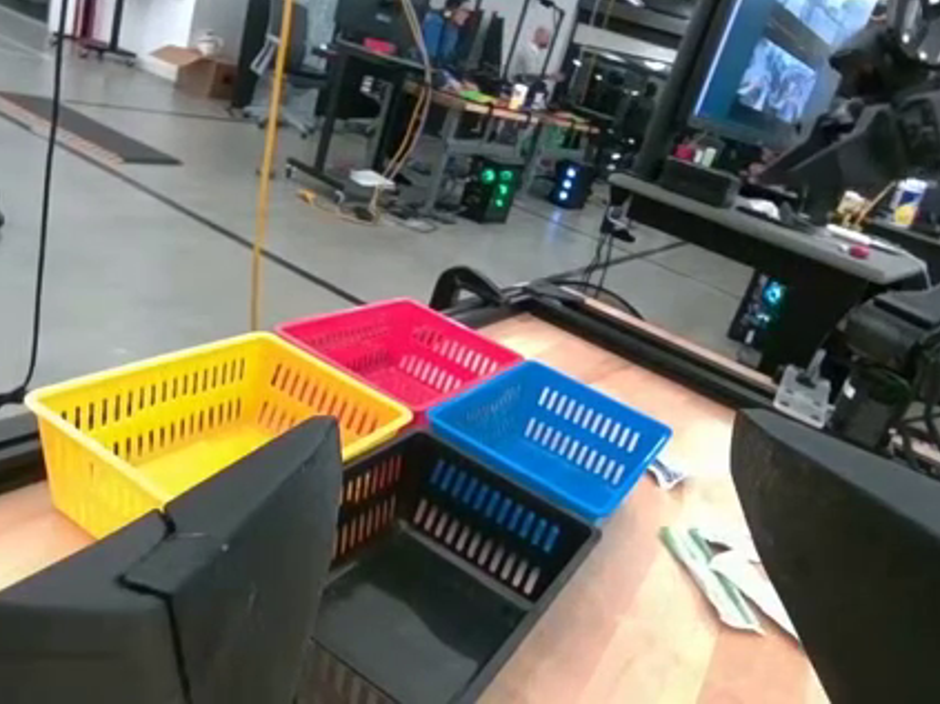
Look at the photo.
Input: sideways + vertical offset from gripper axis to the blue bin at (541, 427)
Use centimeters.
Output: 4.2 to the right, then 19.7 down
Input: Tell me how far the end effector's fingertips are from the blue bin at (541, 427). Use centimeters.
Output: 41.2
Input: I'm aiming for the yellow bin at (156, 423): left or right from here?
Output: left
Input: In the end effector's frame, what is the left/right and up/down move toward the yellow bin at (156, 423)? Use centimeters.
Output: 16.7 to the left, then 12.1 down
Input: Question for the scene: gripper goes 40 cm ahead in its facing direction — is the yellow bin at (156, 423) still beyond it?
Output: No.
